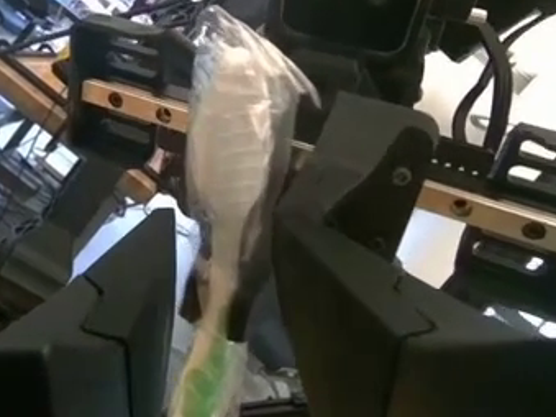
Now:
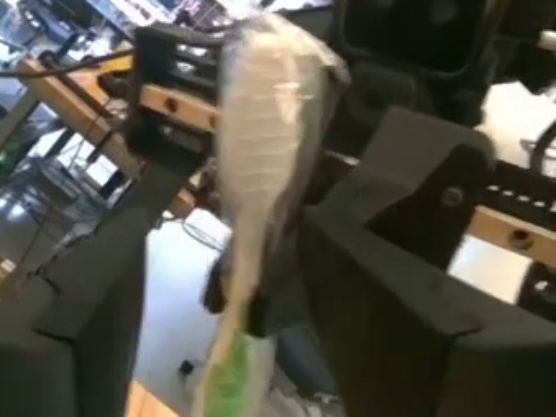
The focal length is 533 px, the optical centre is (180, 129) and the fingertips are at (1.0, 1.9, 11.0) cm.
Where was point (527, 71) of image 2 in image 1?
[447, 40]
